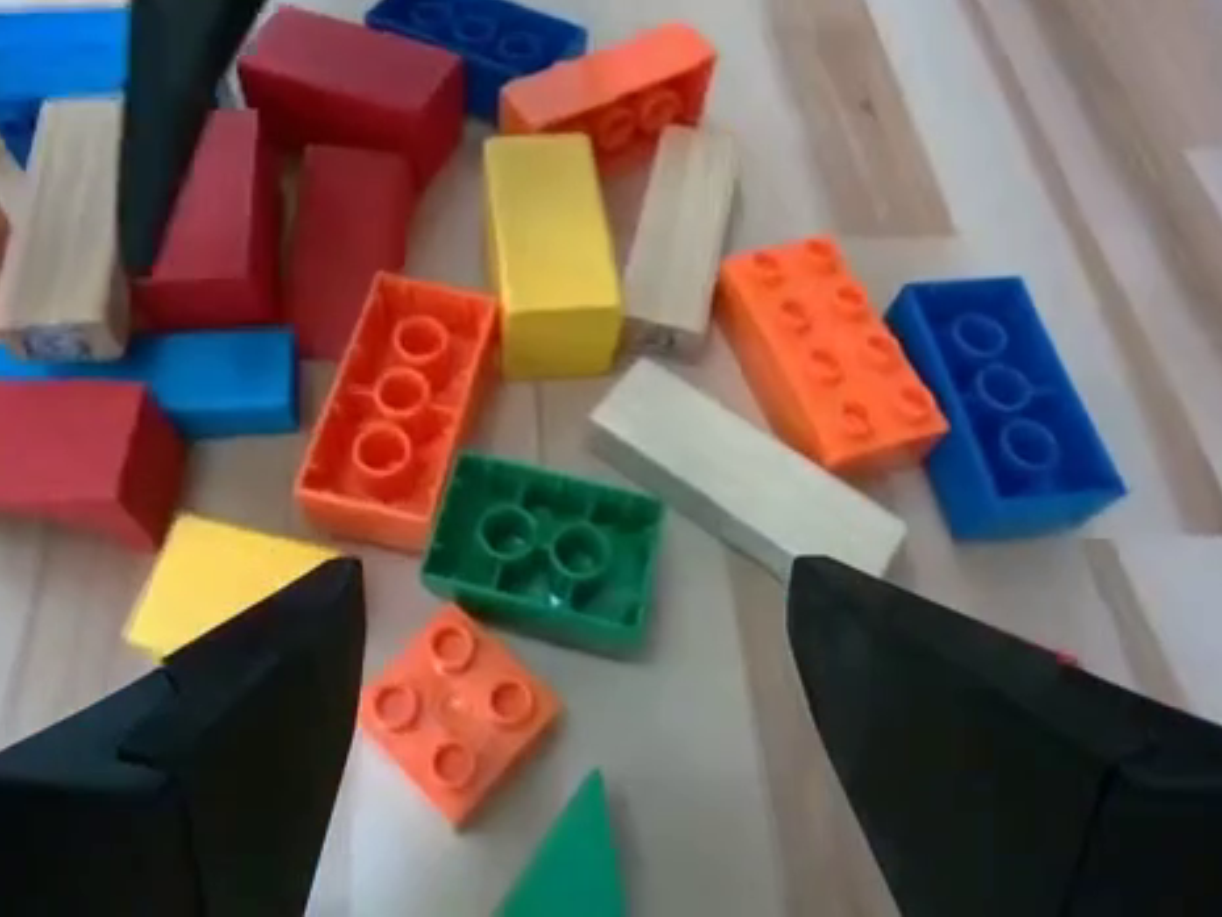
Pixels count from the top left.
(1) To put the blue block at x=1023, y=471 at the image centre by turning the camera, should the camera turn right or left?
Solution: right
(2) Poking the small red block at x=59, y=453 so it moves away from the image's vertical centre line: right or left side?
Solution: right
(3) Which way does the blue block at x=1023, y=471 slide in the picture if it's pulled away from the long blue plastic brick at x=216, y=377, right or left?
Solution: right
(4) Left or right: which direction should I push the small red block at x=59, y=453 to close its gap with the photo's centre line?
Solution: right
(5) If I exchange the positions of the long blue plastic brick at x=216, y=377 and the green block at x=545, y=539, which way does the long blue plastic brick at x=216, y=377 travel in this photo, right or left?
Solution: right
